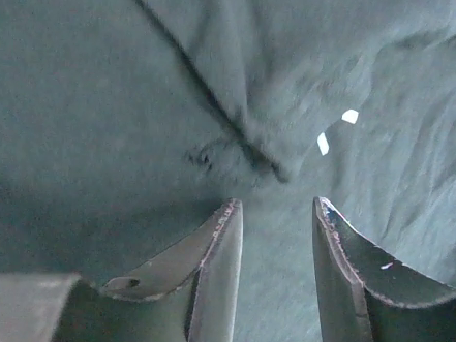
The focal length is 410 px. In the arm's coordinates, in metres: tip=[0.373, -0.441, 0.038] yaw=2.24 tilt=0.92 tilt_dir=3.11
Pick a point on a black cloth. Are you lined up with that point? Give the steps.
Black cloth: pixel (147, 64)
Spot straight below the gripper: (253, 198)
Error right in the picture ≈ -0.041 m
Error up in the picture ≈ 0.051 m
Picture right, in the arm's axes = (cos(yaw), sin(yaw)) = (cos(2.24), sin(2.24)) = (-0.620, 0.784)
Picture up, in the arm's axes = (-sin(yaw), cos(yaw)) = (-0.784, -0.620)
Move = error right * picture right + error up * picture up = -0.041 * (-0.620, 0.784) + 0.051 * (-0.784, -0.620) = (-0.015, -0.064) m
Target = tip + move = (0.373, -0.441) + (-0.015, -0.064) = (0.358, -0.505) m
Distance to move = sqrt((-0.015)^2 + (-0.064)^2) = 0.066 m
Lined up (within 0.02 m)? 0.066 >= 0.02, so no
